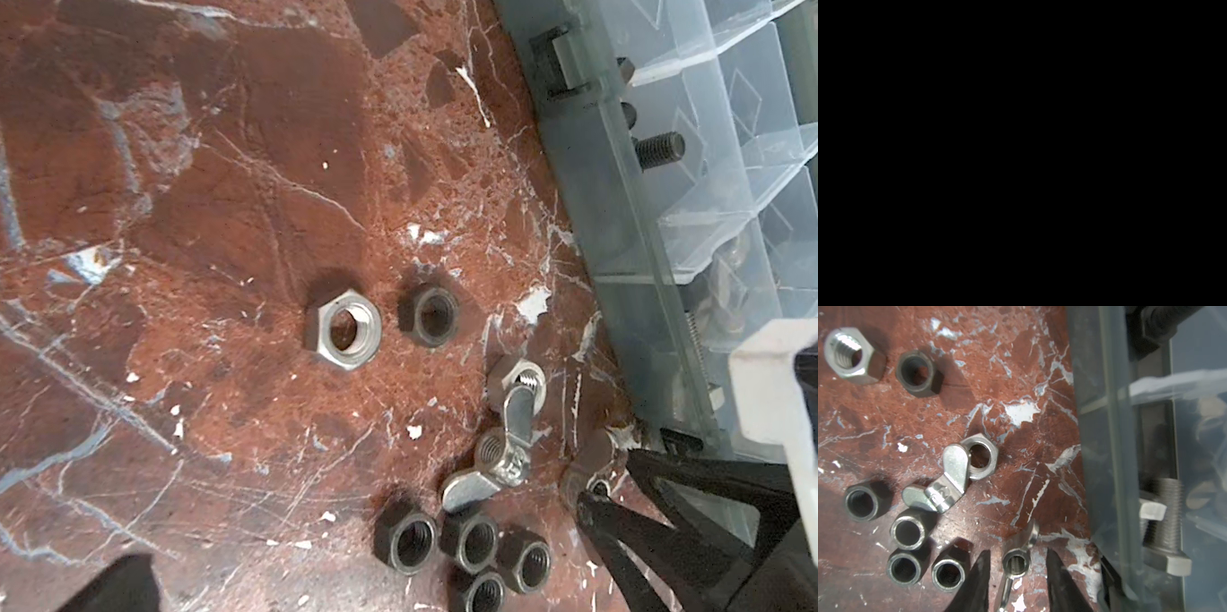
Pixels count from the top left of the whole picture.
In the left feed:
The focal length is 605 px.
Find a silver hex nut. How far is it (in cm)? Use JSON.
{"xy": [344, 334], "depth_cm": 21.8}
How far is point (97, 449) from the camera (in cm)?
17.1
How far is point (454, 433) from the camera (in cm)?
24.8
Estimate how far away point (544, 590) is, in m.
0.276
